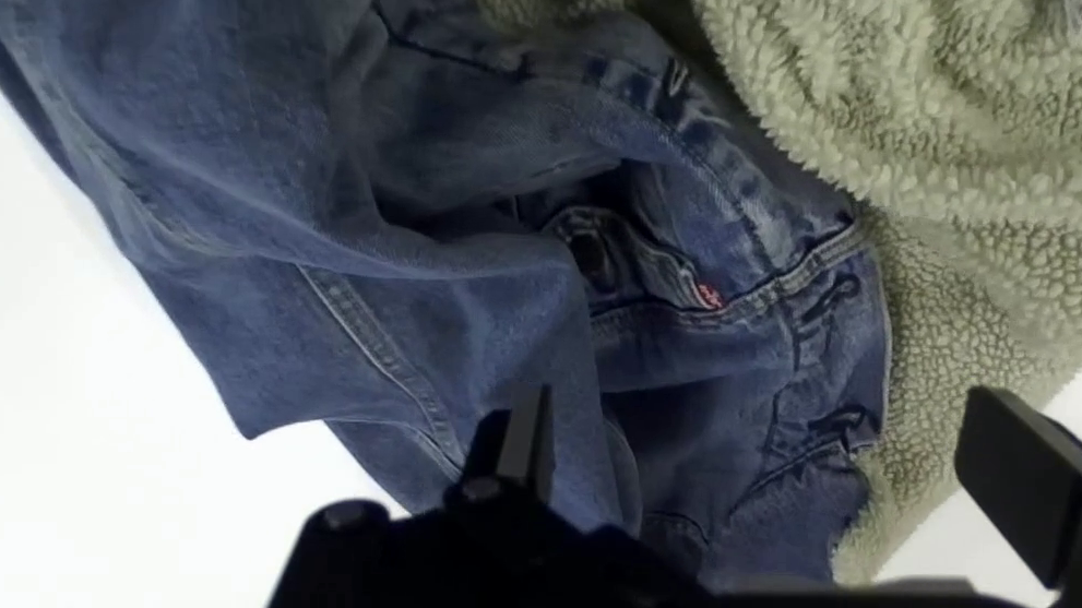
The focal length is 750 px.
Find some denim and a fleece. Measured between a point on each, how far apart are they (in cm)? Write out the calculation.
Denim: pixel (443, 215), depth ≈ 27.0 cm
Fleece: pixel (1039, 84), depth ≈ 25.6 cm
Offset in the image plane ≈ 21.1 cm
Depth offset = 27.0 − 25.6 = 1.4 cm
Distance = √(offset in the image plane² + depth offset²) = √(21.1² + 1.4²) = 21.1 cm
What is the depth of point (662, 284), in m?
0.325
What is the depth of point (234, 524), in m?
0.540
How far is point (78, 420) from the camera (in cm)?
47.8
